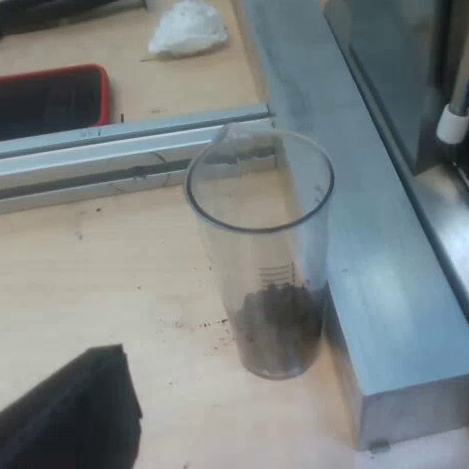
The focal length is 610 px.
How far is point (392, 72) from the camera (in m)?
0.314
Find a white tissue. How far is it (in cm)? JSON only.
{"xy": [190, 28], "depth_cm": 43.3}
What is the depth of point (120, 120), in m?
0.403
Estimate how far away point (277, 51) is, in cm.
37.2
